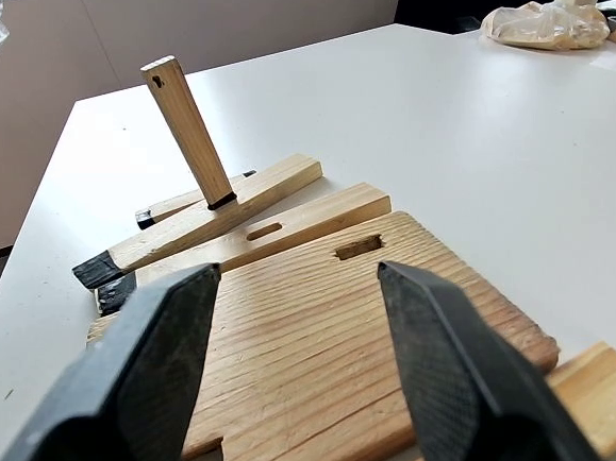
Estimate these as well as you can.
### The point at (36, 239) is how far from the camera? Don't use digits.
thirty-three centimetres

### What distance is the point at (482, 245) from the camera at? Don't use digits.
twenty-four centimetres

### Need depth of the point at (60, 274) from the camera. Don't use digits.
twenty-eight centimetres

